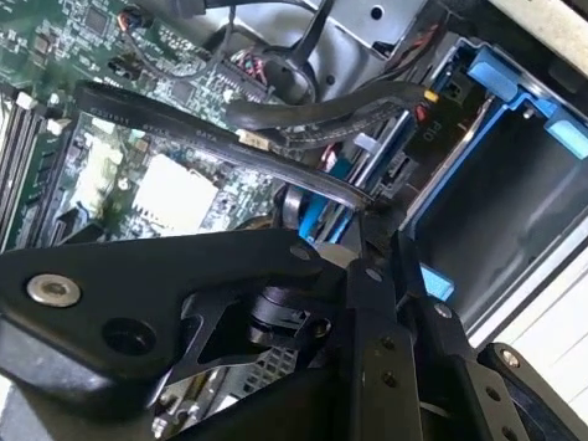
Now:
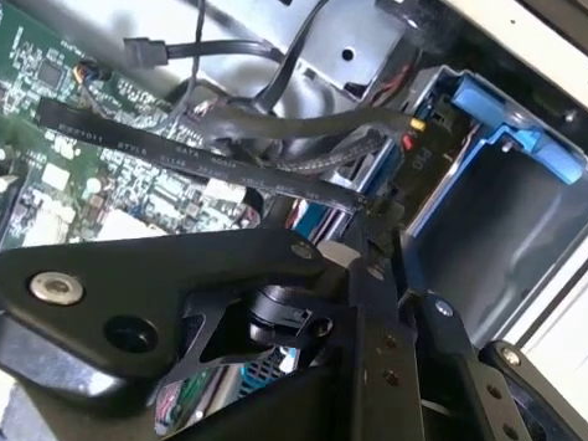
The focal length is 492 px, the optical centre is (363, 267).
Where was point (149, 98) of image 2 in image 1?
[188, 46]
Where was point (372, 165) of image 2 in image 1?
[394, 128]
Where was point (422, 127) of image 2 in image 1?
[435, 99]
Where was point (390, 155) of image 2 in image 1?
[408, 122]
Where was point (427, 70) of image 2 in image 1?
[452, 33]
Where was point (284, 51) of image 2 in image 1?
[315, 8]
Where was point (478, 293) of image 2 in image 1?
[491, 254]
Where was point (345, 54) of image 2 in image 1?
[374, 12]
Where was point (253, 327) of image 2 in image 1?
on the gripper
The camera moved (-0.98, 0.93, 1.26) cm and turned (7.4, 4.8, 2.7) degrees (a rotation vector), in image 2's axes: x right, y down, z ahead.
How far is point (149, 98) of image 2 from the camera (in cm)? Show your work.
Same point in image 1: (188, 46)
Lens distortion: small
Without the rotation = (188, 46) rotated by (-7.4, -4.8, -2.7) degrees = (141, 122)
Disparity in y = 122 - 98 = 24 px
Pixels from centre = 122 - 267 = -145 px
Depth = (focal length · move down - pixels from centre · move ahead) / disparity = (492 · 0.93 - (-145) · 1.26) / 24 = (457.56 - (-182.7)) / 24 = 640.26 / 24 = 26.7 cm
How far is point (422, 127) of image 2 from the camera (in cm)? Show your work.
Same point in image 1: (435, 99)
Lens distortion: small
Without the rotation = (435, 99) rotated by (-7.4, -4.8, -2.7) degrees = (385, 166)
Disparity in y = 166 - 127 = 39 px
Pixels from centre = 166 - 267 = -101 px
Depth = (focal length · move down - pixels from centre · move ahead) / disparity = (492 · 0.93 - (-101) · 1.26) / 39 = (457.56 - (-127.26)) / 39 = 584.82 / 39 = 15.0 cm
